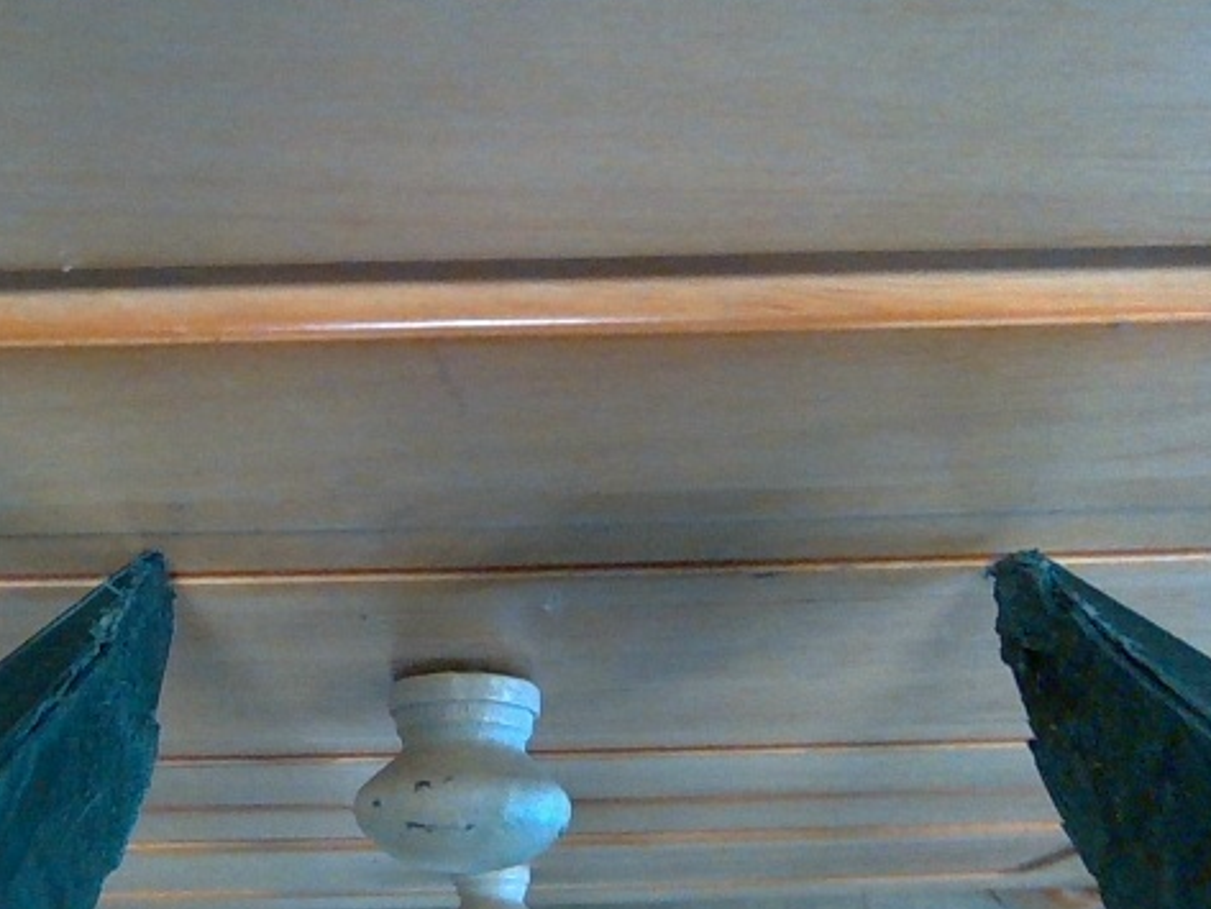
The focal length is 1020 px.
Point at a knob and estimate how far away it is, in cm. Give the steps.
Location: (462, 795)
Edges: (363, 783), (568, 826)
Size in pixels = sqrt((568 - 363)^2 + (826 - 783)^2) = 209 px
Real size: about 2.4 cm
Distance from the camera = focal length * real size / size in pixels = 1020 * 2.4 / 209 = 11.7 cm
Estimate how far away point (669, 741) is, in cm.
14.1
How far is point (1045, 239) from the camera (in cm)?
6.6
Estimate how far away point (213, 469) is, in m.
0.083
